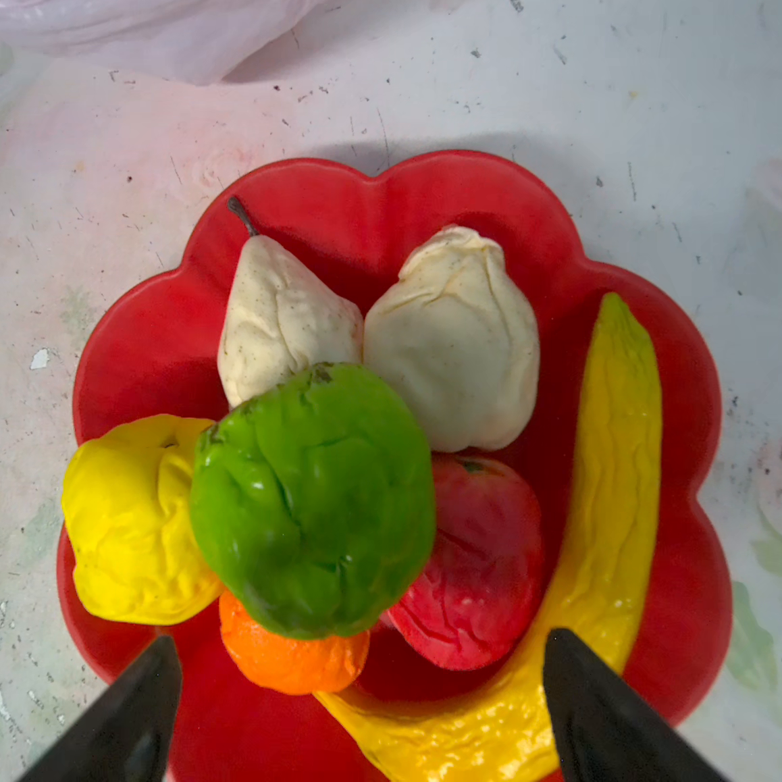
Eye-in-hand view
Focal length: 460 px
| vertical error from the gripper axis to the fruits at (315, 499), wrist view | Up 0.014 m |
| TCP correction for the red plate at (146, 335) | Left 0.092 m, up 0.017 m |
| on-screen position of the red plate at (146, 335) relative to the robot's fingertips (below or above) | Above |
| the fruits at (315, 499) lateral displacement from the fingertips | Left 0.009 m |
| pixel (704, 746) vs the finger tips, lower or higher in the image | Lower |
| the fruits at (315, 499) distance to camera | 0.113 m |
